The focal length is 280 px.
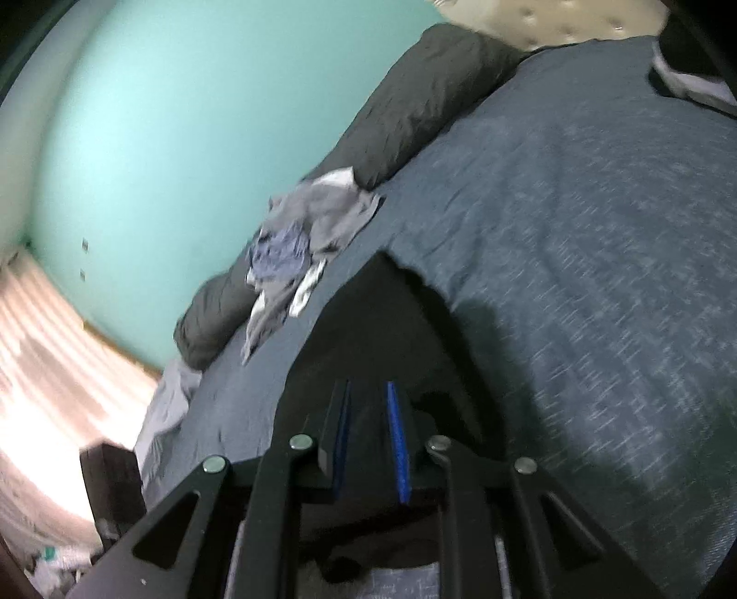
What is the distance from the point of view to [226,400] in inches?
26.99

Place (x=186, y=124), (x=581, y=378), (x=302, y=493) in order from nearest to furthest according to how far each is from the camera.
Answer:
(x=302, y=493)
(x=581, y=378)
(x=186, y=124)

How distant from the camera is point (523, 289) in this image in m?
0.207

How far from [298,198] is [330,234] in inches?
7.38

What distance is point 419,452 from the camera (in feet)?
0.241

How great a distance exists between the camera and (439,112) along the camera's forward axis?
611 millimetres

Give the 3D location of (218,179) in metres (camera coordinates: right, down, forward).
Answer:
(-0.653, -0.609, 1.005)

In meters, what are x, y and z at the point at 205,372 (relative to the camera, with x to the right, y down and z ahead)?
(-0.763, 0.251, 1.164)

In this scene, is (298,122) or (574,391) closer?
(574,391)

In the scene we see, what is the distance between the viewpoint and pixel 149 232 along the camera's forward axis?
110.9cm

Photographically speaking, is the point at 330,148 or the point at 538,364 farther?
the point at 330,148

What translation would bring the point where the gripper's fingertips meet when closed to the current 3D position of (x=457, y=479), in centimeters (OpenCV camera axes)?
(2.2, 0.5, -6.7)

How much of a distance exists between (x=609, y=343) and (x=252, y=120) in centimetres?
126.0

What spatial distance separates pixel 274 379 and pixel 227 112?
1094mm

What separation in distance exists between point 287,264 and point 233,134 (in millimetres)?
709

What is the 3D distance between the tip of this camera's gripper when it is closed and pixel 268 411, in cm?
35.8

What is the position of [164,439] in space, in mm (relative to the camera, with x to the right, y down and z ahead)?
(-864, 511, 899)

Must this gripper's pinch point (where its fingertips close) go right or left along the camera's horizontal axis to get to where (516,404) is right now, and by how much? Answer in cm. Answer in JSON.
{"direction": "right", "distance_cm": 9.7}

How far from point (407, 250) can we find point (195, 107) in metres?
1.191

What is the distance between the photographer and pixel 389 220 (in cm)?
55.8

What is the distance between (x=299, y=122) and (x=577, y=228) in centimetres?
107.9

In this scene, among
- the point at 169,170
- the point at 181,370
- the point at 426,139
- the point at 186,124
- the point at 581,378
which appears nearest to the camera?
the point at 581,378

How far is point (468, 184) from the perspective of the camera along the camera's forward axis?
15.13 inches

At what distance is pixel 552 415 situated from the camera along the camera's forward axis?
0.455 ft

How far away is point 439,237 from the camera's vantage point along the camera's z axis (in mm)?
359

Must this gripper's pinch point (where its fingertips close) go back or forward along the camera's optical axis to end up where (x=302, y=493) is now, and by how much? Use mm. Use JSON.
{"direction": "back", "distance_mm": 64}

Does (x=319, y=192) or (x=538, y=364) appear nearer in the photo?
(x=538, y=364)
